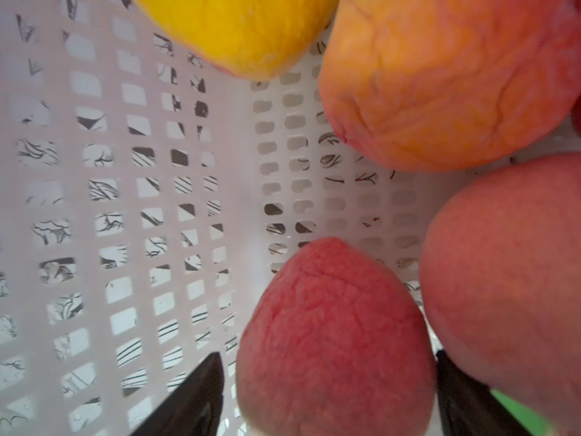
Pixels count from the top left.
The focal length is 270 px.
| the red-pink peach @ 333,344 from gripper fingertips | 2.7cm |
